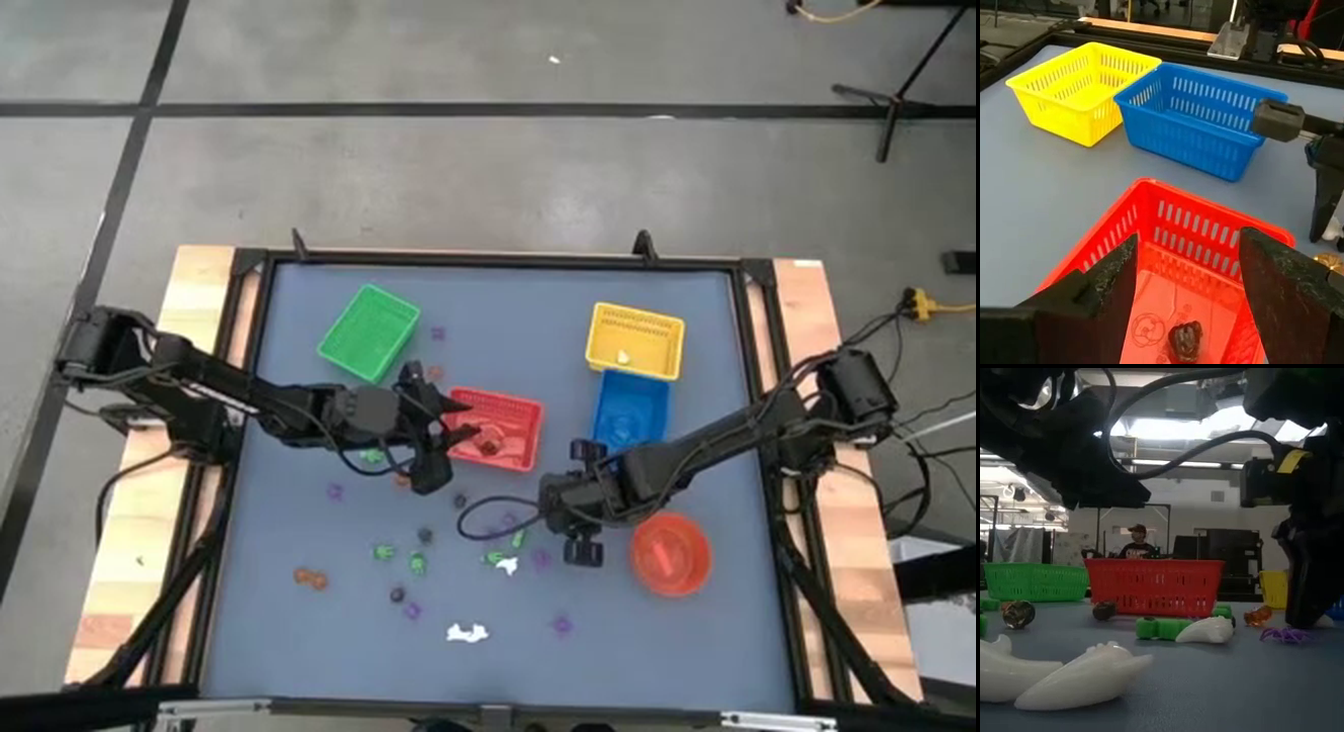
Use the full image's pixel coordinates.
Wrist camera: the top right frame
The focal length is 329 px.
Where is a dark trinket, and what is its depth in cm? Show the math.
Pixel: (1185, 338)
Edge pixels: (1169, 342), (1200, 342)
Size in the image = 1200 - 1169 = 31 px
True size ≈ 1.9 cm
Distance = focal length · true size / size in the image = 329 · 1.9 / 31 = 20.2 cm
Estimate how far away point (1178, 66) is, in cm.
39.0
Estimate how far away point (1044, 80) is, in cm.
38.9
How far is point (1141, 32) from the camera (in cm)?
60.1
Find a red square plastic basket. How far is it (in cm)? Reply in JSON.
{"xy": [1209, 218], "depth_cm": 22.5}
